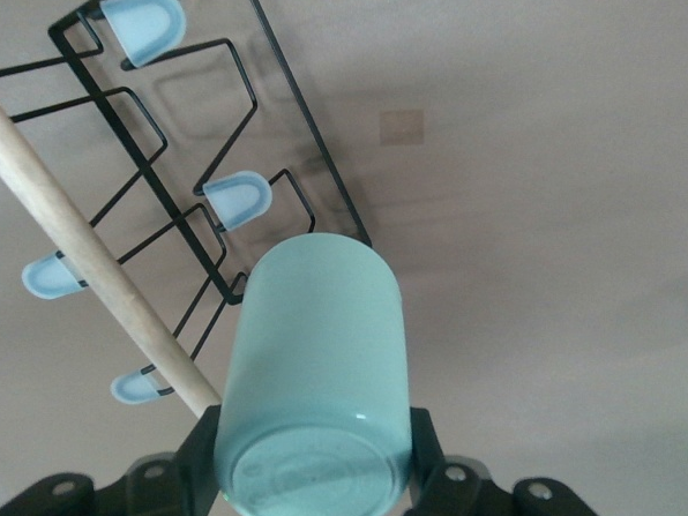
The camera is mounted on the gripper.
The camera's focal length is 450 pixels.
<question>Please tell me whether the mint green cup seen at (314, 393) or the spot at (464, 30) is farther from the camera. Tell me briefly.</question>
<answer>Looks like the spot at (464, 30).</answer>
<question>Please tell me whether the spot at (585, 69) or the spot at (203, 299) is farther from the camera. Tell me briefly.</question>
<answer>Looks like the spot at (203, 299).</answer>
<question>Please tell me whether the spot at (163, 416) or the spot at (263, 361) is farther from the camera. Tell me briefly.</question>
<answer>Looks like the spot at (163, 416).</answer>
